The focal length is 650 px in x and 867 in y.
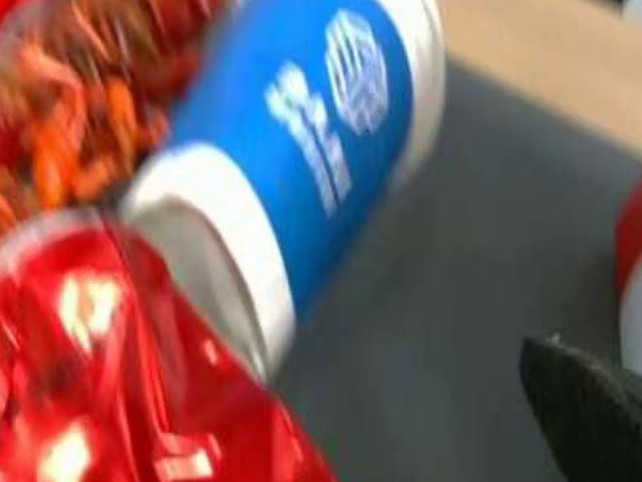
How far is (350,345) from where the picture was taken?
10.53 inches

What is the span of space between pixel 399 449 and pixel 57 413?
137 millimetres

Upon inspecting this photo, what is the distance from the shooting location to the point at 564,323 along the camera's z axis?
325 millimetres

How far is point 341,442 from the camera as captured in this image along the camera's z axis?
229 millimetres

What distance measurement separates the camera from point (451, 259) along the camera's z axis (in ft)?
1.100

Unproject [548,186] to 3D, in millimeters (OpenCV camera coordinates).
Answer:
(132, -23, 421)

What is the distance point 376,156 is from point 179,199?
72 millimetres

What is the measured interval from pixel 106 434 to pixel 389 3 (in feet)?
0.488

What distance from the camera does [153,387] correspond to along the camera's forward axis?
0.139m

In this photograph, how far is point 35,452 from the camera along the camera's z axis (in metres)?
0.130

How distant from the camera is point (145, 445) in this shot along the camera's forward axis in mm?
133

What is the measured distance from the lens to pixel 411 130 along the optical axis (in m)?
0.239

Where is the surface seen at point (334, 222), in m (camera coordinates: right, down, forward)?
(0.003, -0.004, 0.210)

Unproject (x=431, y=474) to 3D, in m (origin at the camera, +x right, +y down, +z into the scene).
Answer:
(0.038, 0.062, 0.234)

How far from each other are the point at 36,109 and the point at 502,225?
0.246 metres

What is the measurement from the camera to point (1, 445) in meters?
0.130
